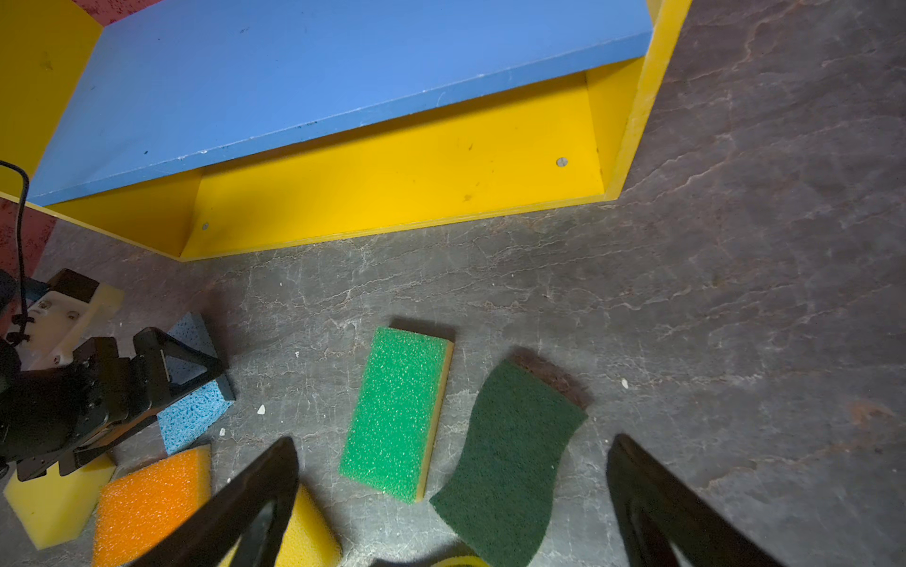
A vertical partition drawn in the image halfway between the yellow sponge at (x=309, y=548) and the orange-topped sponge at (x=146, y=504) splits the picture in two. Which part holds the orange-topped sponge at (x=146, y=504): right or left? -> left
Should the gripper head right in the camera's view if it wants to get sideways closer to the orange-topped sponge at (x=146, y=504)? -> no
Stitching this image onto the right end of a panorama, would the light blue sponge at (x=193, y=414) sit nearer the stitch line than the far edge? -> yes
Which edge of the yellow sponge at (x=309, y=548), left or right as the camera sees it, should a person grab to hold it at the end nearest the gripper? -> right
